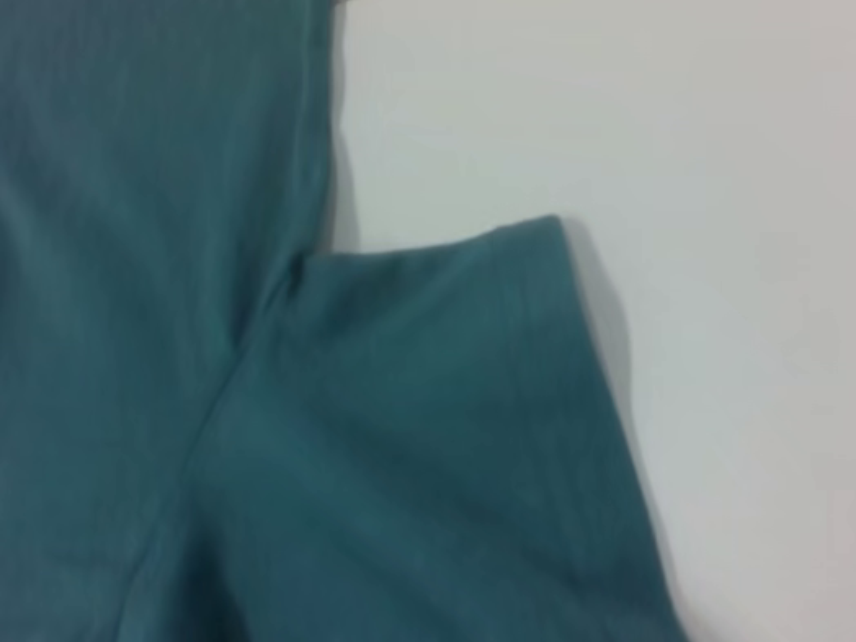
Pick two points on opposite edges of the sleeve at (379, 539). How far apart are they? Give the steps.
True span: about 10.6 cm
Opposite edges: (227, 582), (633, 468)
Apparent span = sqrt((633 - 227)^2 + (582 - 468)^2) = 422 px
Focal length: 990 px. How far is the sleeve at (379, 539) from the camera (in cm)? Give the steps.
Depth = focal length * true span / apparent span = 990 * 10.6 / 422 = 24.9 cm
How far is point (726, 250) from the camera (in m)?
0.252
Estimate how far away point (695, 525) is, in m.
0.223
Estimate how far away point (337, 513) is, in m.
0.254
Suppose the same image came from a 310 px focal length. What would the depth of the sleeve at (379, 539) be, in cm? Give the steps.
Depth = focal length * true span / apparent span = 310 * 10.6 / 422 = 7.8 cm
